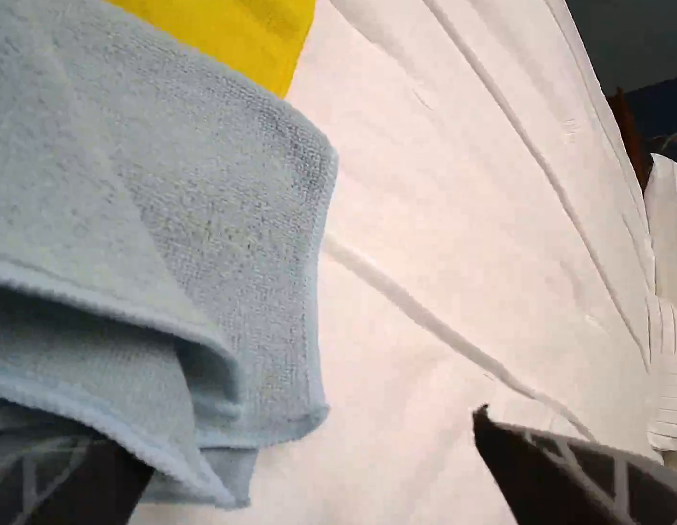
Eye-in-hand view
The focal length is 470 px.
Input: please estimate depth for the spot at 460,483
Options: 24.0 centimetres | 36.5 centimetres | 15.7 centimetres | 55.5 centimetres
Output: 24.0 centimetres
Input: please estimate depth for the spot at 565,376
Options: 94.1 centimetres | 62.0 centimetres | 26.9 centimetres | 40.9 centimetres
Output: 40.9 centimetres
Input: please estimate depth for the spot at 262,190
Options: 16.3 centimetres | 9.4 centimetres
Output: 16.3 centimetres
